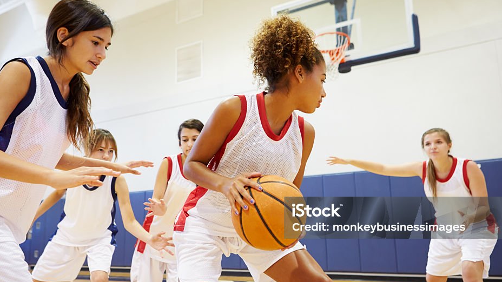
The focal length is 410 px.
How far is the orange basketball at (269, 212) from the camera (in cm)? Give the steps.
Edge pixels: (269, 175), (269, 250)
Actual span ≈ 26.9 cm
Span in the image = 250 - 175 = 75 px
Distance = focal length × actual span / span in the image = 410 × 26.9 / 75 = 147.1 cm
